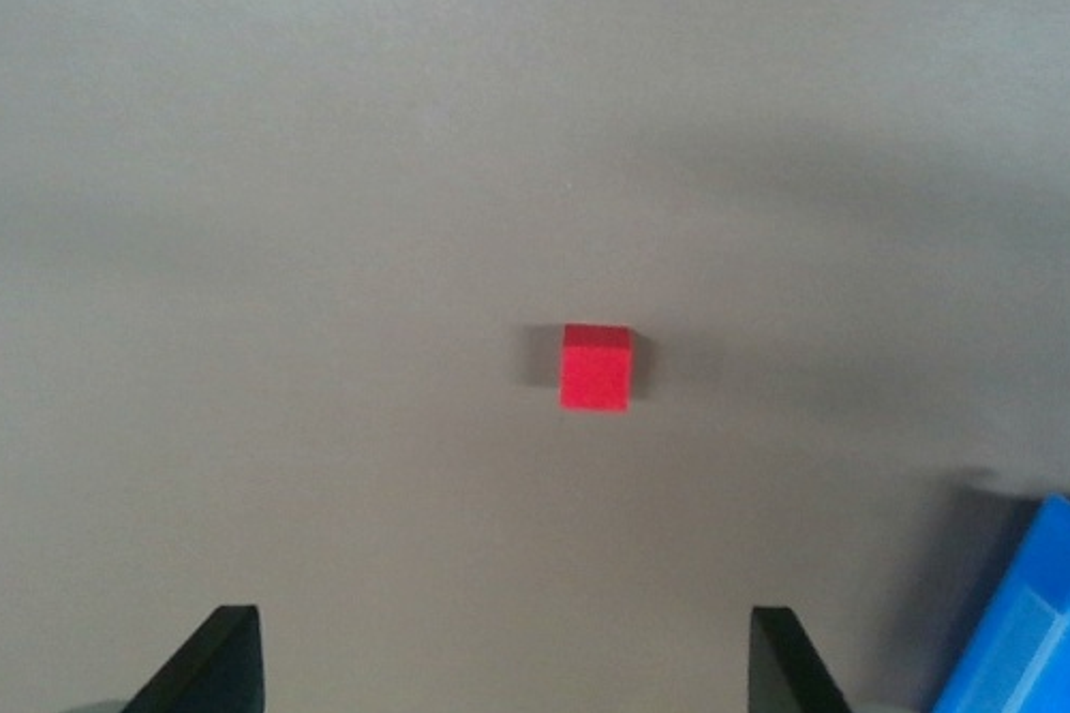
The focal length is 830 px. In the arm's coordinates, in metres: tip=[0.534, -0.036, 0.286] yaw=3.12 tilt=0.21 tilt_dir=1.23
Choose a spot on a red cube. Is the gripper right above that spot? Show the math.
Red cube: at (595, 367)
Going straight down, the gripper lands at: (574, 311)
Offset right in the picture ≈ 0.012 m
Offset up in the picture ≈ -0.021 m
Picture right, in the arm's axes = (cos(yaw), sin(yaw)) = (cos(3.12), sin(3.12)) = (-1.000, 0.022)
Picture up, in the arm's axes = (-sin(yaw), cos(yaw)) = (-0.022, -1.000)
Move = offset right × picture right + offset up × picture up = 0.012 × (-1.000, 0.022) + (-0.021) × (-0.022, -1.000) = (-0.012, 0.021) m
Target = tip + move = (0.534, -0.036) + (-0.012, 0.021) = (0.522, -0.015) m
Length of the move = √((-0.012)² + 0.021²) = 0.024 m
Lined up (within 0.02 m)? 0.024 ≥ 0.02, so no
